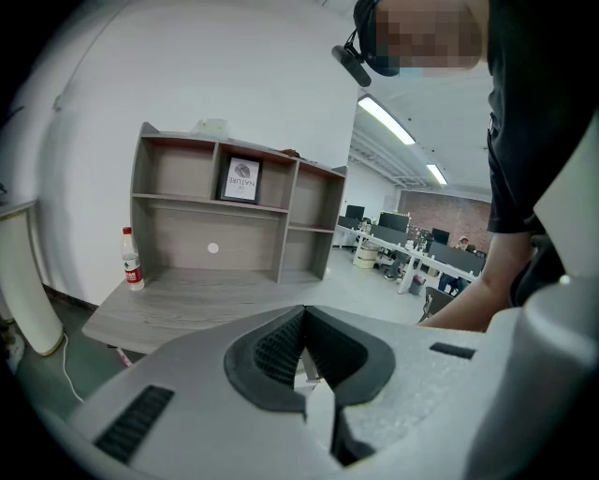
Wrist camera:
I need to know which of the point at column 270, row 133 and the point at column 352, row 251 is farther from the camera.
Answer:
the point at column 352, row 251
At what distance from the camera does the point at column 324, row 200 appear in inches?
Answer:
29.4 in
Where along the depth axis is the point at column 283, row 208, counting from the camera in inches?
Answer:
24.2 in
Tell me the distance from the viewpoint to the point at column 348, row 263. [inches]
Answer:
117.7 in
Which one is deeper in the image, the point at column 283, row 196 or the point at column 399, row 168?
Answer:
the point at column 399, row 168
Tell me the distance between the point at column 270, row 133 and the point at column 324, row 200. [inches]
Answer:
16.8 in
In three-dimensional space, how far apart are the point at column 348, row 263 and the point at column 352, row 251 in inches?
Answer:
41.7 in
